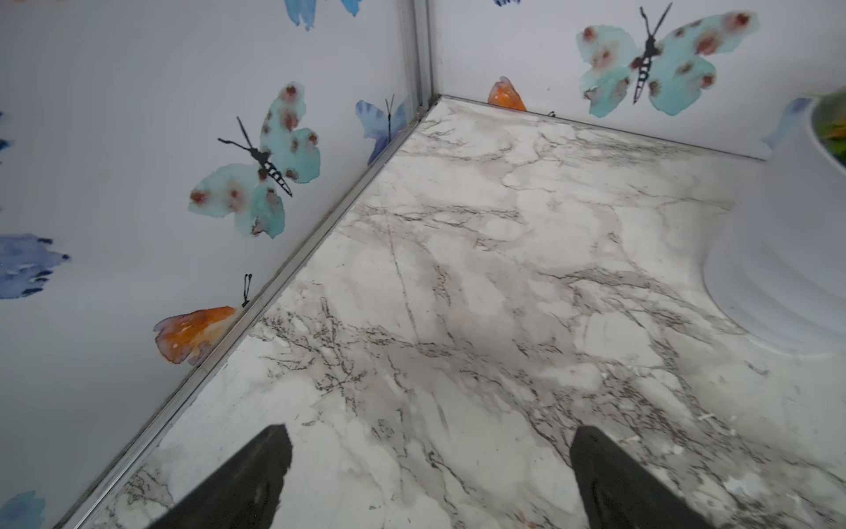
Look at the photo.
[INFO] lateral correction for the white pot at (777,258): Right.
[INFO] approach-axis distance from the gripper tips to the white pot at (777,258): 9.5 cm.
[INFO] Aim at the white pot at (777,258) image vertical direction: Up.
